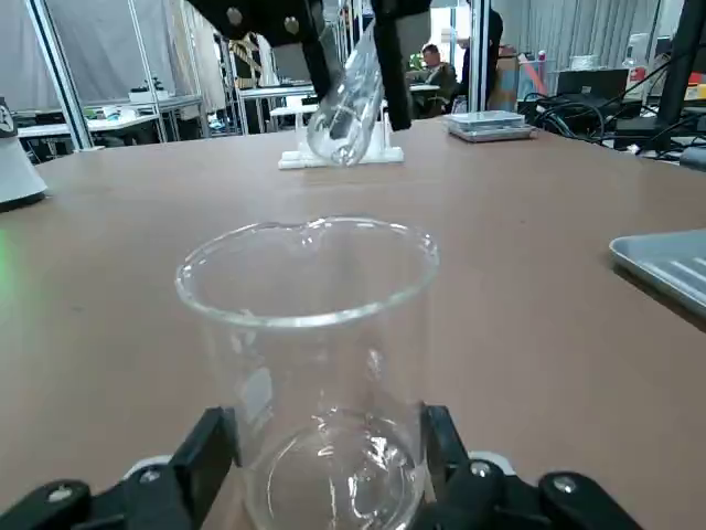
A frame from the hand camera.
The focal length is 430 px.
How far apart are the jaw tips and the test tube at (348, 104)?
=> Around 20.6 centimeters, I'd say.
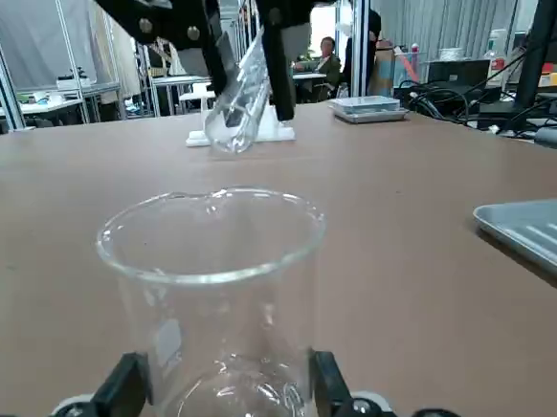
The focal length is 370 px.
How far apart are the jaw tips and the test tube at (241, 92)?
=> Around 16.6 centimeters, I'd say.
